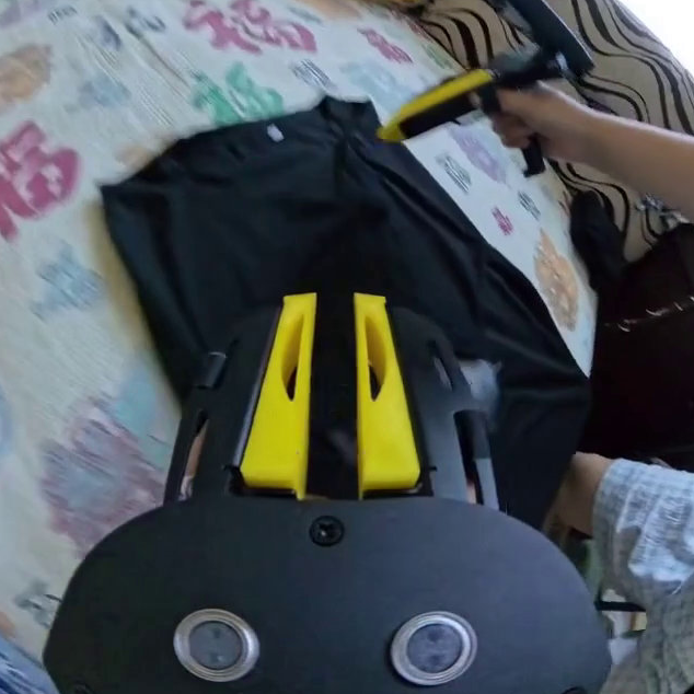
1. What's the depth to the spot at (147,244)? Answer in a sentence.
Its depth is about 20.9 cm.
2. If you measured from the camera, would the spot at (136,160) or the spot at (550,502) be closer? Tell me briefly.
Looks like the spot at (136,160).
3. The spot at (484,33) is how far from the spot at (136,160)? Tell me briefly.
Close to 105.8 cm.
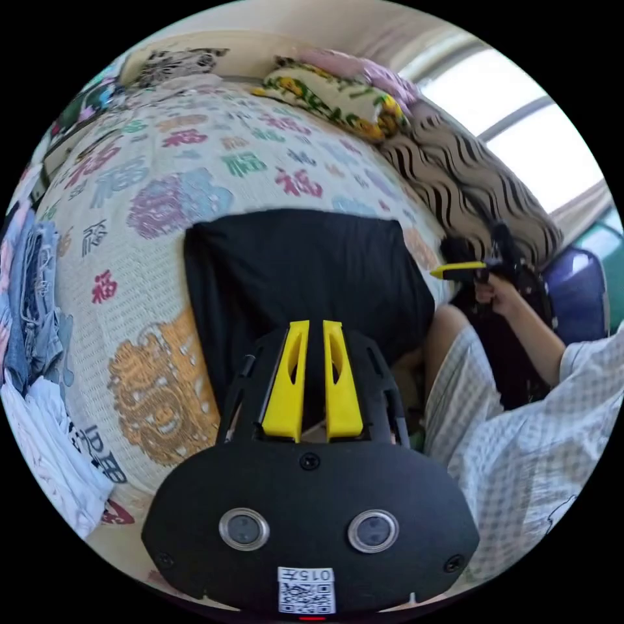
4. What's the depth to the spot at (377,192)? Answer in a sentence.
Its depth is about 54.5 cm.
5. If you measured from the camera, would the spot at (324,196) or the spot at (186,344) be closer? Tell me briefly.
Looks like the spot at (186,344).
6. The spot at (346,255) is how far from the spot at (324,196)? Tell me briefly.
Close to 20.0 cm.
